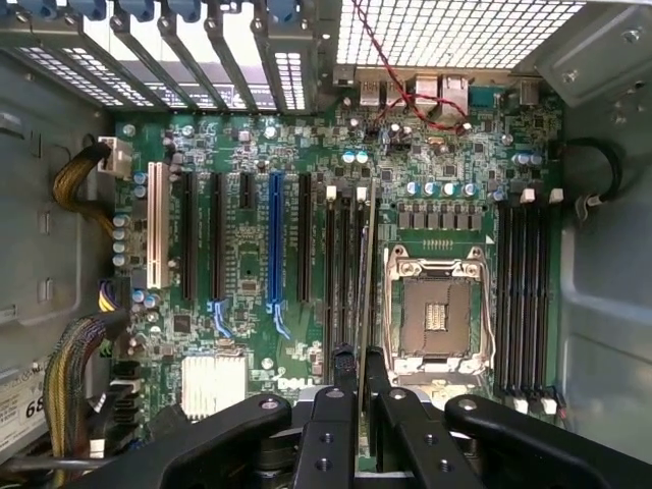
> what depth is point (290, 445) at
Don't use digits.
Ten centimetres.
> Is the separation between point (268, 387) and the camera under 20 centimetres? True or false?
False.
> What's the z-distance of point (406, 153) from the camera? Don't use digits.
Twenty-nine centimetres.
